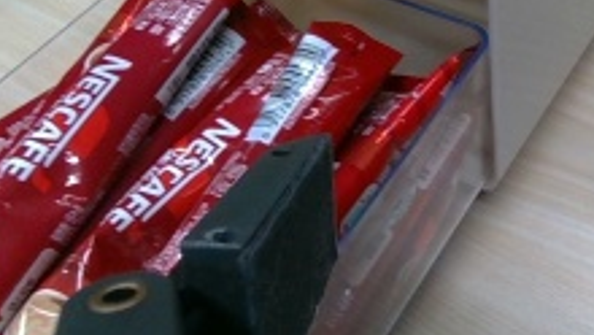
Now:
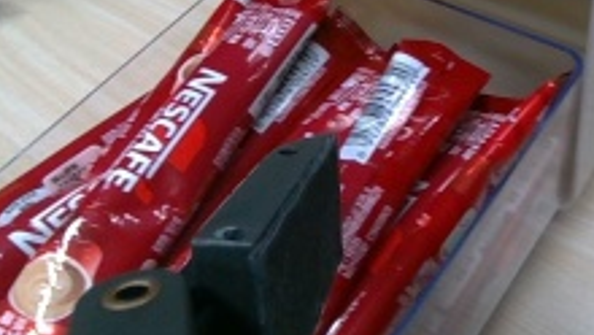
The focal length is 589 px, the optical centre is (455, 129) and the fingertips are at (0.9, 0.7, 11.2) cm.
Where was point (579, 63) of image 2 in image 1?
[484, 38]
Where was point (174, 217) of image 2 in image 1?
[75, 206]
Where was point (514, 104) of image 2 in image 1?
[421, 80]
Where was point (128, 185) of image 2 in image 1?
[23, 173]
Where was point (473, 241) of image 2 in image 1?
[384, 219]
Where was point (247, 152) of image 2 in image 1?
[157, 139]
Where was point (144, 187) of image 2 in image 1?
[41, 176]
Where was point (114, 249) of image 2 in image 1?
[8, 239]
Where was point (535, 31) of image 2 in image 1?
[442, 8]
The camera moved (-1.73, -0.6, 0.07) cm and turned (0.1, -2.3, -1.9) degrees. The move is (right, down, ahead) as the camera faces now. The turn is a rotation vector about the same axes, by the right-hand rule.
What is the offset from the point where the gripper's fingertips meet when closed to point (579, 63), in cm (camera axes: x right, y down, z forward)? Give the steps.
Match in image 1: (484, 38)
Lens distortion: small
Corrected for the turn = (484, 38) rotated by (-0.1, 2.3, 1.9) degrees = (511, 40)
Parallax in x = 511 - 579 = -68 px
Pixels from centre = 511 - 455 = 56 px
Depth = (focal length * move right - pixels from centre * move ahead) / parallax = (589 * (-1.73) - 56 * 0.07) / (-68) = (-1018.97 - 3.92) / (-68) = -1022.89 / (-68) = 15.0 cm
Right of the camera = (x - centre x) * depth / focal length = (579 - 455) * 15.0 / 589 = 3.2 cm
Down from the camera = (y - centre y) * depth / focal length = (63 - 129) * 15.0 / 589 = -1.7 cm
Offset = (right, down, depth) - fingertips = (3.2, -1.7, 15.0) - (0.9, 0.7, 11.2) = (2.3, -2.4, 3.8) cm
Between the fingers? no
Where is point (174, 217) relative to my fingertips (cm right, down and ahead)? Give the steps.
Match in image 1: (75, 206)
Lens distortion: small
Corrected for the turn = (75, 206) rotated by (-0.1, 2.3, 1.9) degrees = (105, 193)
Parallax in x = 105 - 174 = -69 px
Pixels from centre = 105 - 455 = -350 px
Depth = (focal length * move right - pixels from centre * move ahead) / parallax = (589 * (-1.73) - (-350) * 0.07) / (-69) = (-1018.97 - (-24.5)) / (-69) = -994.47 / (-69) = 14.4 cm
Right of the camera = (x - centre x) * depth / focal length = (174 - 455) * 14.4 / 589 = -6.9 cm
Down from the camera = (y - centre y) * depth / focal length = (217 - 129) * 14.4 / 589 = 2.2 cm
Offset = (right, down, depth) - fingertips = (-6.9, 2.2, 14.4) - (0.9, 0.7, 11.2) = (-7.8, 1.5, 3.2) cm
Between the fingers? no
